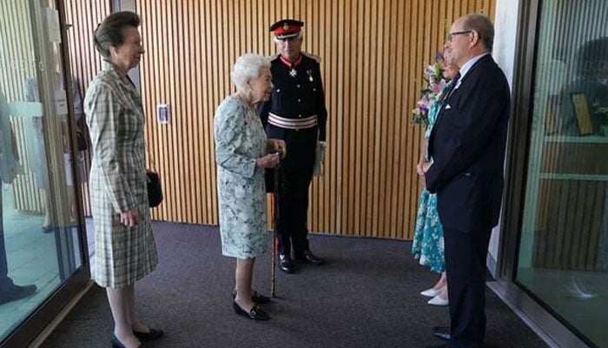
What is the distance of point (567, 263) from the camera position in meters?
2.83

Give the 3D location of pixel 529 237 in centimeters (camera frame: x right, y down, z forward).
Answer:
(150, 42, 315)

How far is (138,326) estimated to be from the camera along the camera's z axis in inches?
109

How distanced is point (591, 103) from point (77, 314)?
11.0ft

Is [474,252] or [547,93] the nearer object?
[474,252]

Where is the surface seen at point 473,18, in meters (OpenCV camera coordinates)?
(0.82, -0.75, 2.30)

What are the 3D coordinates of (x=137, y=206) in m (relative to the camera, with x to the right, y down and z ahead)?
(-0.86, 0.17, 2.44)

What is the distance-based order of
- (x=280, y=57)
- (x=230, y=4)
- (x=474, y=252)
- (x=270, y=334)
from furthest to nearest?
(x=230, y=4), (x=280, y=57), (x=270, y=334), (x=474, y=252)

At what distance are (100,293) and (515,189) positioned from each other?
296 cm

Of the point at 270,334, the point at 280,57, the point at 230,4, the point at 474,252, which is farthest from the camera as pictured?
the point at 230,4

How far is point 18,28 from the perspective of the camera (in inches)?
111

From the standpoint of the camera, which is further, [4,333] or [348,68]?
[348,68]

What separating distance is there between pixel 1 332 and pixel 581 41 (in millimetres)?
3579

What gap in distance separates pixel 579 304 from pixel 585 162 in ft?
2.64

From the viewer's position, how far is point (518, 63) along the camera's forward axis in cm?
317

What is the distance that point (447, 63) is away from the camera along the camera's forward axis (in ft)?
9.62

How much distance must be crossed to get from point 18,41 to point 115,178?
1.28m

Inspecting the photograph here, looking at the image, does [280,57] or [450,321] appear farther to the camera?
[280,57]

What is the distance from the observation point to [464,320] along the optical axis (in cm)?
248

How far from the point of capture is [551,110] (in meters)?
2.95

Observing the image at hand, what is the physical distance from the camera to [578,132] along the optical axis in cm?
276

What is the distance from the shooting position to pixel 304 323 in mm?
2961

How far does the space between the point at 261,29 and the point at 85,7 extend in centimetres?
185
